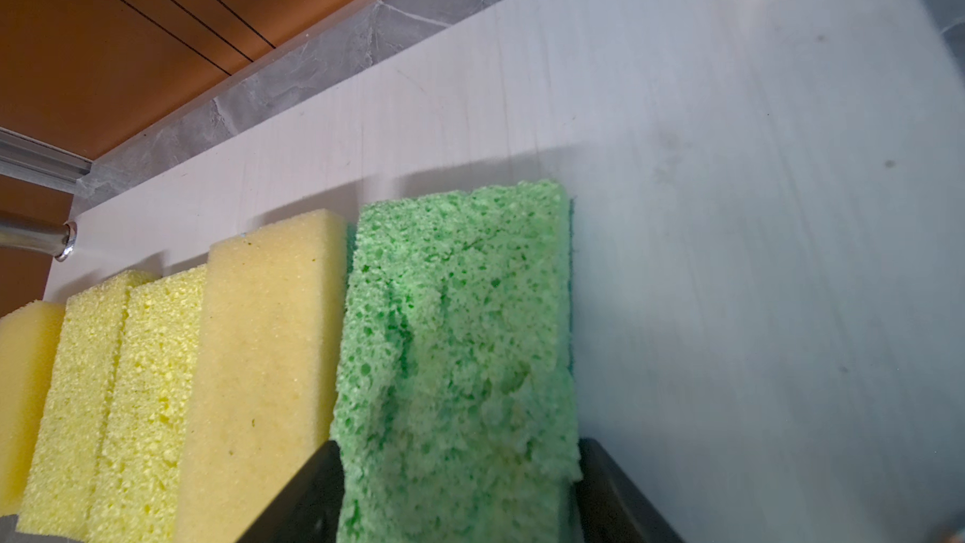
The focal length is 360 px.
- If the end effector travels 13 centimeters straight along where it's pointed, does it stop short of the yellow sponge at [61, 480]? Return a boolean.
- False
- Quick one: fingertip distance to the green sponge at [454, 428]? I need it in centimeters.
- About 0.7 centimeters.
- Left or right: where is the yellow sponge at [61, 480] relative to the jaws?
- Left.
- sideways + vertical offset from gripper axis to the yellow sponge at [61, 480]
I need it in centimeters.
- Left 20.4 centimeters, down 9.6 centimeters.
